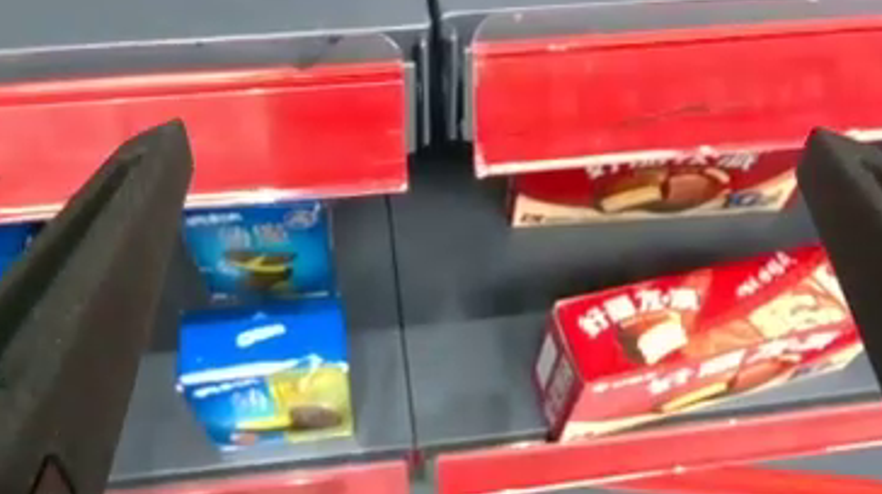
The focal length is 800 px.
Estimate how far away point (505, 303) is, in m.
0.607
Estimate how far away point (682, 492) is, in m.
0.592
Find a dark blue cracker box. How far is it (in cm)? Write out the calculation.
Position in the image: (262, 354)
Endpoints: (177, 384), (346, 366)
Apparent size = sqrt((346 - 177)**2 + (384 - 366)**2) = 170 px
Actual size ~ 9.4 cm
Distance = focal length * actual size / apparent size = 800 * 9.4 / 170 = 44.2 cm
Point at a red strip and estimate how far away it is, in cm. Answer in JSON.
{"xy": [742, 485], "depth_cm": 59.6}
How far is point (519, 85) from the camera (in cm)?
21.9
